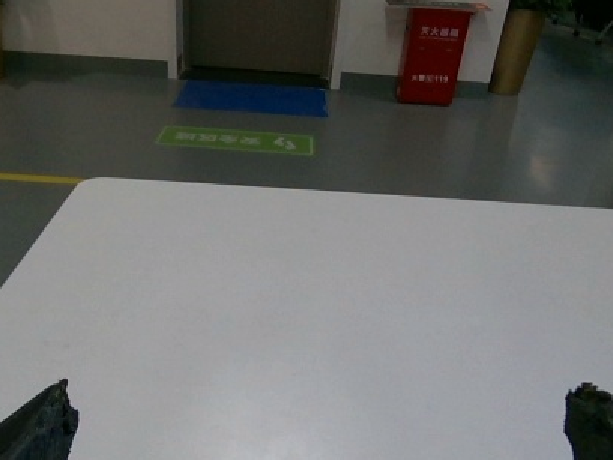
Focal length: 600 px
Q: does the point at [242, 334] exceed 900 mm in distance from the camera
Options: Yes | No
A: No
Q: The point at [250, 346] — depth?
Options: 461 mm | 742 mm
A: 461 mm
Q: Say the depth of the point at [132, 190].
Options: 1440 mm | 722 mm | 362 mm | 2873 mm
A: 722 mm
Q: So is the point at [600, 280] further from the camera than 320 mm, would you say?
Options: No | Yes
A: Yes
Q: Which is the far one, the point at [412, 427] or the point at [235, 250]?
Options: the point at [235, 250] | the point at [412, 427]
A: the point at [235, 250]
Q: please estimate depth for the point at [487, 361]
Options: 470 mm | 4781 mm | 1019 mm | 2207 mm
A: 470 mm
